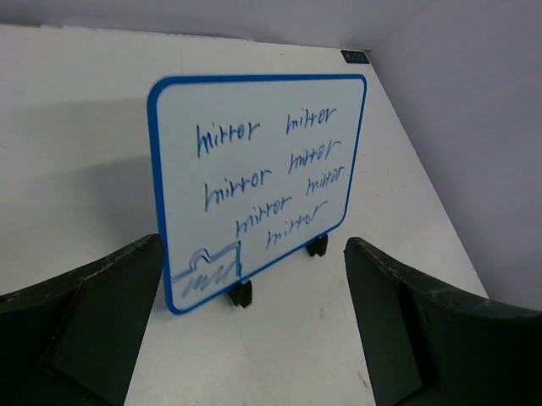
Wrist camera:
The distance from the fingertips to the whiteboard at pixel (258, 182) is 19.0 centimetres.
